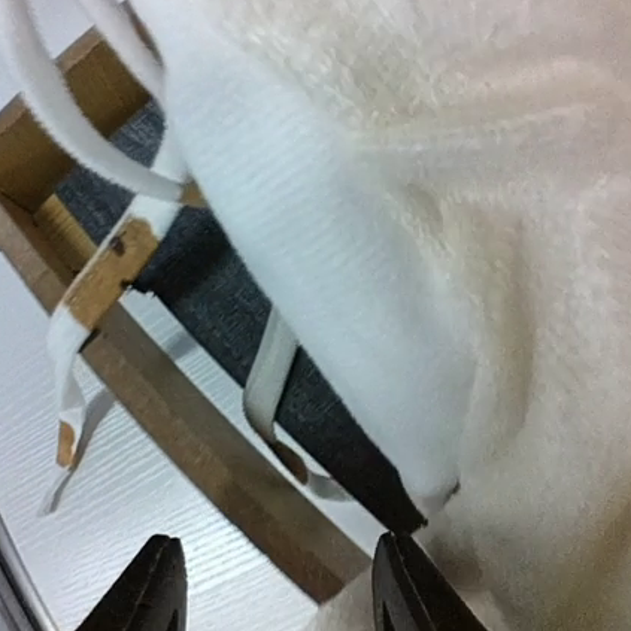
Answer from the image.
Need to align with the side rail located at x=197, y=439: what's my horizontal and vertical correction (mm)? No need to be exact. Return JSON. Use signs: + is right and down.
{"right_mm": -19, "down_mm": -5}

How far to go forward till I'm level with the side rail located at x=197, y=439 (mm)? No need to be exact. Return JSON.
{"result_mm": 31}

